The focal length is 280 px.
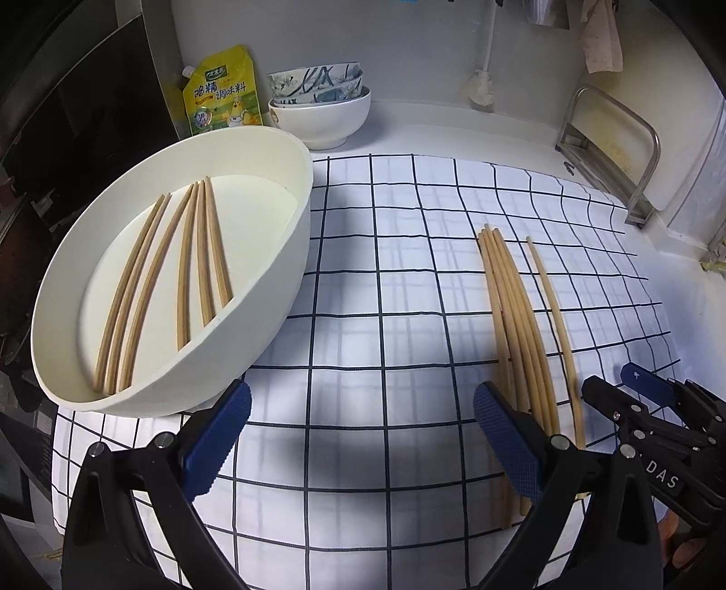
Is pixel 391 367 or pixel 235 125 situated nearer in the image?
pixel 391 367

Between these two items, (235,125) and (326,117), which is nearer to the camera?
(326,117)

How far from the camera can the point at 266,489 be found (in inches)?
5.19

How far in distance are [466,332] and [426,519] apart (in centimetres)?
12.9

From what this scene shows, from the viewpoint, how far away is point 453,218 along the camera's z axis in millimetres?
250

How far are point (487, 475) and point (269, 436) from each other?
137mm

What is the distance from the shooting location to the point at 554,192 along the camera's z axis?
0.845 feet

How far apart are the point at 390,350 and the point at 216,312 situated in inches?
4.77

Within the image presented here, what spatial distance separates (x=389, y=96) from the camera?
34.8cm

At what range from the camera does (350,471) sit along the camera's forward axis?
0.461ft

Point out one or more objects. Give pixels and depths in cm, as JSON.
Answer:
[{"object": "round cream-white basin", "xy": [272, 290], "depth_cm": 13.3}]

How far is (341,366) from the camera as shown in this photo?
0.579 feet

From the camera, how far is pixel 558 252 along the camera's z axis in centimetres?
23.0

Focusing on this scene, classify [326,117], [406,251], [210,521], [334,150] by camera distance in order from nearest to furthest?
[210,521] < [406,251] < [326,117] < [334,150]

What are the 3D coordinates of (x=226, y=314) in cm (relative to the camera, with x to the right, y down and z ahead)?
(-5.6, 0.4, 10.5)

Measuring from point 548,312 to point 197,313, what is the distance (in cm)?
27.3

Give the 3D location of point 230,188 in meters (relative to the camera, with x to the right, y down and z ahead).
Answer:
(-0.138, -0.122, 0.251)

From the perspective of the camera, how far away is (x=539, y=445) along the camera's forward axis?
6.2cm
